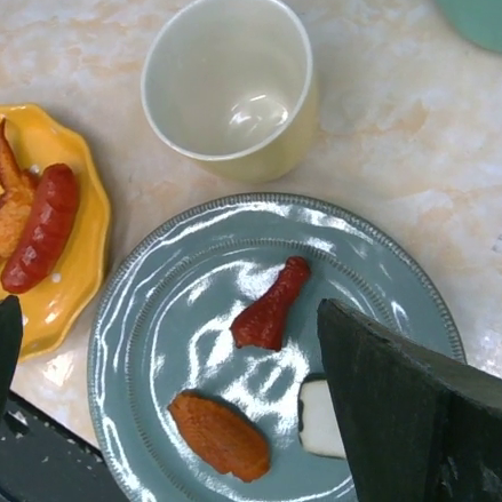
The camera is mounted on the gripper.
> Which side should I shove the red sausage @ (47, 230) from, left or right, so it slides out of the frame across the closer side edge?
right
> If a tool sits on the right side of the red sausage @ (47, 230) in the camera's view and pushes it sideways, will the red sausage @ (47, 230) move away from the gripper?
yes
